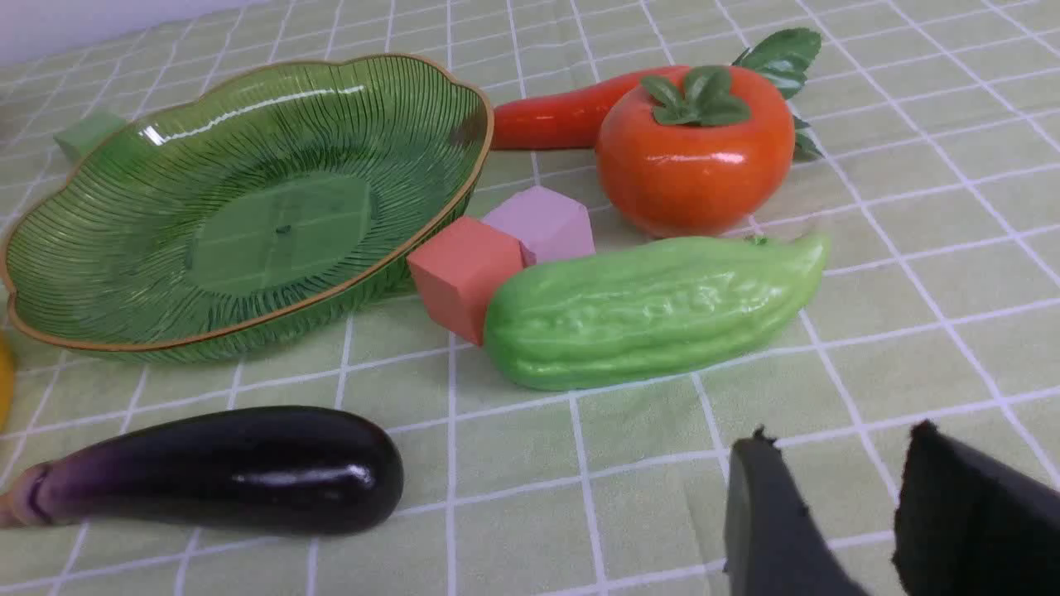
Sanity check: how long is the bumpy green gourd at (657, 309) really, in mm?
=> I make the bumpy green gourd at (657, 309) about 121 mm.
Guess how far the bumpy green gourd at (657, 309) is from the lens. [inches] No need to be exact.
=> Its depth is about 10 in.
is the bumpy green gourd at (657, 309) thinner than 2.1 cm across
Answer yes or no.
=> no
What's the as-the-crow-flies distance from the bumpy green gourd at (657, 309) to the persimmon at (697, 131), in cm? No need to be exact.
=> Roughly 9 cm.
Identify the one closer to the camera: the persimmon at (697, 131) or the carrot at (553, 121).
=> It looks like the persimmon is nearer.
